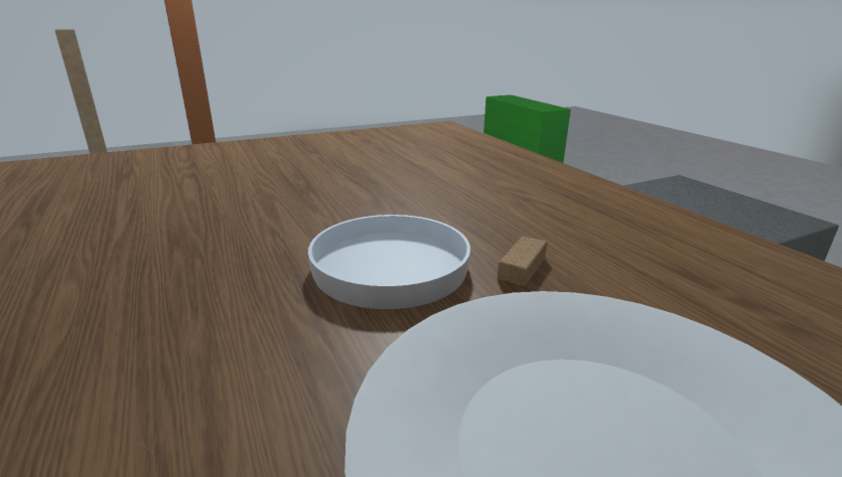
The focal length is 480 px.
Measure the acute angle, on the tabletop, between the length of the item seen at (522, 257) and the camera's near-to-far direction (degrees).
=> 29
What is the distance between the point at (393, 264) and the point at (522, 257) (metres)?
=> 0.094
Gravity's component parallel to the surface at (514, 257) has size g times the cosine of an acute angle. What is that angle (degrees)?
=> 90
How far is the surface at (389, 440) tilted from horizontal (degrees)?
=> 18
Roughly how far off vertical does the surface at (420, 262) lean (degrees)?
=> 90
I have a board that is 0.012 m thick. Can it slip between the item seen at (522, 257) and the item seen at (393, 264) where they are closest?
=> yes
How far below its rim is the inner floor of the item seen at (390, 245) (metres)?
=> 0.015
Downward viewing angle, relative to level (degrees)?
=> 25
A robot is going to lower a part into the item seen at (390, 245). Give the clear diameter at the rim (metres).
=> 0.113
